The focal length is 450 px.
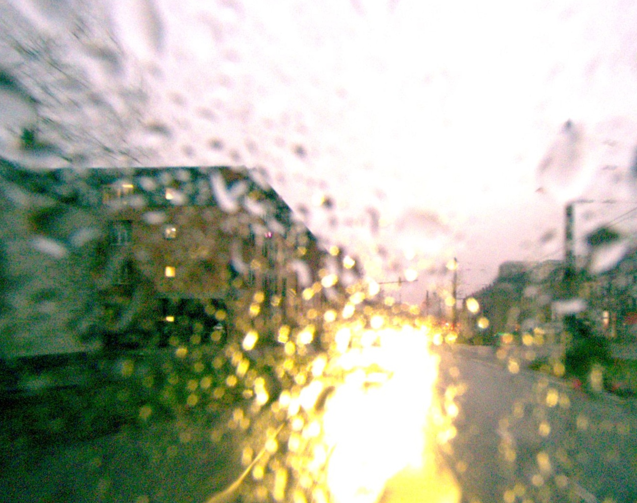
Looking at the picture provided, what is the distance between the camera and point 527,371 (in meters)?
14.8

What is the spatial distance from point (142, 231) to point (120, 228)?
2048 mm

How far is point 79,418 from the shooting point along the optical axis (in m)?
7.11

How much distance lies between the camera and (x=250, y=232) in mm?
39462

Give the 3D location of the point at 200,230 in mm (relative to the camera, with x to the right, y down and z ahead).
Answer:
(-9055, -1338, 38112)

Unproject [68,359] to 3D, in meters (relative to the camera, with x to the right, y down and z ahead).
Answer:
(-8.95, 4.04, 17.23)

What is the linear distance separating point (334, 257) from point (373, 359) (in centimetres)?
2413

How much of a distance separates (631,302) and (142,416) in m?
80.3

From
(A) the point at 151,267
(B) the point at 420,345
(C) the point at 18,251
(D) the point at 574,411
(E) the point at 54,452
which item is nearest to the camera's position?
(E) the point at 54,452

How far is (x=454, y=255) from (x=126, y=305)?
27.7 meters

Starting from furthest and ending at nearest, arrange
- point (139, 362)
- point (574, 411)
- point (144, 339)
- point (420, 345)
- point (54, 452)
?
point (420, 345), point (144, 339), point (139, 362), point (574, 411), point (54, 452)

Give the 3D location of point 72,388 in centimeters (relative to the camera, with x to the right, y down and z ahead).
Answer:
(-598, 345, 1155)

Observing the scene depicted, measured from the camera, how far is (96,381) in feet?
42.5

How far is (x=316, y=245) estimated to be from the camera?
69.0 meters

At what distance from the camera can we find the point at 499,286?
123 feet

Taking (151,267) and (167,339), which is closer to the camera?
(167,339)

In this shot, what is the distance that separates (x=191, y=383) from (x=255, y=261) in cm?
2864

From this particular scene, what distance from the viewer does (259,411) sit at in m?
8.83

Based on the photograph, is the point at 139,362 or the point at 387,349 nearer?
the point at 387,349

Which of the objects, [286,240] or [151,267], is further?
[286,240]

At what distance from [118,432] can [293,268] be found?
1844 inches

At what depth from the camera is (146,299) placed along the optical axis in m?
38.0

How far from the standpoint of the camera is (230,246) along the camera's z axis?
1476 inches
